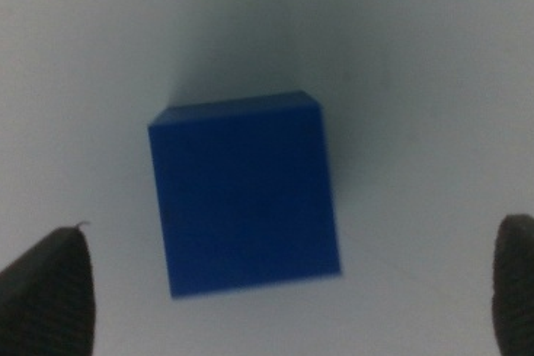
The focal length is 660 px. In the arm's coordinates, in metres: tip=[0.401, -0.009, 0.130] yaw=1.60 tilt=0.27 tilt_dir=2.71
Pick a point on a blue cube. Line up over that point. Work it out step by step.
Blue cube: at (245, 193)
Spot straight below the gripper: (258, 189)
Offset right in the image ≈ -0.003 m
Offset up in the image ≈ -0.001 m
Image right, in the arm's axes = (cos(yaw), sin(yaw)) = (cos(1.60), sin(1.60)) = (-0.029, 1.000)
Image up, in the arm's axes = (-sin(yaw), cos(yaw)) = (-1.000, -0.029)
Move = offset right × image right + offset up × image up = -0.003 × (-0.029, 1.000) + (-0.001) × (-1.000, -0.029) = (0.001, -0.003) m
New position = tip + move = (0.401, -0.009) + (0.001, -0.003) = (0.402, -0.012) m
Length of the move = √(0.001² + (-0.003)²) = 0.003 m
Lined up before moving (within 0.02 m)? 0.003 < 0.02, so yes
